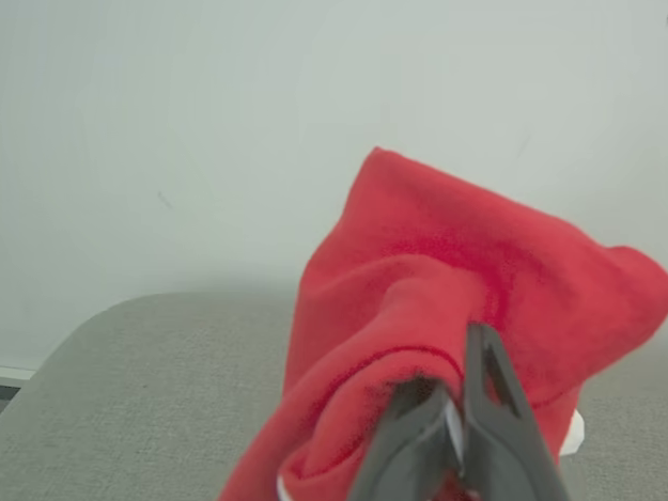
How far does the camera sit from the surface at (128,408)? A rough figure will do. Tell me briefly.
Looks like 371 millimetres.
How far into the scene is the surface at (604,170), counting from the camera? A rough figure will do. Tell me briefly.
The camera is 383 millimetres from the surface at (604,170).
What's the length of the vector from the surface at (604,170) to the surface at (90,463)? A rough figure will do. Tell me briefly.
It comes to 410 millimetres.
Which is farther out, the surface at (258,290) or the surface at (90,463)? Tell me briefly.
I think the surface at (258,290).
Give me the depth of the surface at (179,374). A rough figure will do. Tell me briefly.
Somewhere near 389 millimetres.
